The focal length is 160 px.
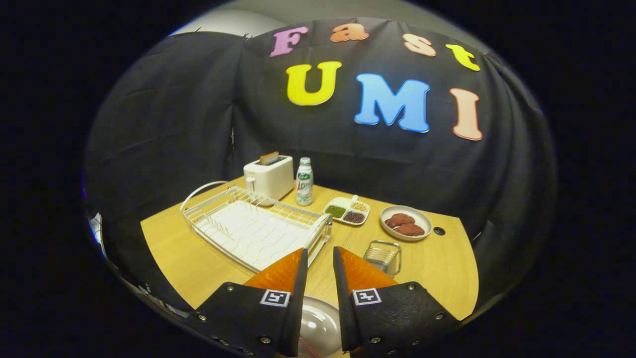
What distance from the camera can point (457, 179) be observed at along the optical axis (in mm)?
561

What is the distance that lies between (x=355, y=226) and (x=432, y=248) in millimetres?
271

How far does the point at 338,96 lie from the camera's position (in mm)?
640

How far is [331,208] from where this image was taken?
576mm

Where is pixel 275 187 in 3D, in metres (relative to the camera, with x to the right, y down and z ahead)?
(-0.171, 0.007, 0.569)

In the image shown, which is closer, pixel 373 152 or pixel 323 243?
pixel 323 243

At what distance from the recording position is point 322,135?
73.4cm

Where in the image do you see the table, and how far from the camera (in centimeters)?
(437, 268), 29.4 centimeters

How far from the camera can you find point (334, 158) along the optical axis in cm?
75.3

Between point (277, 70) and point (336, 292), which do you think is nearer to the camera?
point (336, 292)

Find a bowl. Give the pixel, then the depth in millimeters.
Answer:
[406,223], 490 millimeters

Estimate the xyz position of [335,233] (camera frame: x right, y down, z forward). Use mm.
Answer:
(39, 162, 462)

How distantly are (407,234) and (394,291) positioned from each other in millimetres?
449

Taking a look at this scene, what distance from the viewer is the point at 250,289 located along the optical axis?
64 millimetres

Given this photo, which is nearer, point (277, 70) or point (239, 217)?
point (239, 217)

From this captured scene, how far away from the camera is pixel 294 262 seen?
11.0 cm

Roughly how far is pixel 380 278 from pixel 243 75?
47.34 inches

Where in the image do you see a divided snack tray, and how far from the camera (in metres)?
[349, 210], 0.570 metres

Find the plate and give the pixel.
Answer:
[318,325]

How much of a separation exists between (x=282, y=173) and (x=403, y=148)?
518mm

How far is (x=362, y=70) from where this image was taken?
550 mm
